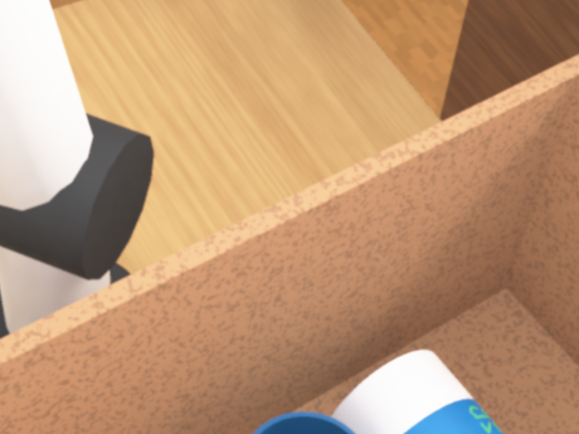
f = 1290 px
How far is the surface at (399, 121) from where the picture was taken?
I'd estimate 101.1 centimetres.
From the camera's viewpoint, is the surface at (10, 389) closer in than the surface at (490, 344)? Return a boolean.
true
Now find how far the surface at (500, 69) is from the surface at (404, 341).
Somewhere around 56.7 centimetres.
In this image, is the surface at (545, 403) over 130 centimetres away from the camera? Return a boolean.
false
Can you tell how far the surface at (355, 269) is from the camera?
I'd estimate 74.8 centimetres.
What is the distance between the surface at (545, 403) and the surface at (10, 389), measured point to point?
Approximately 39.0 centimetres.
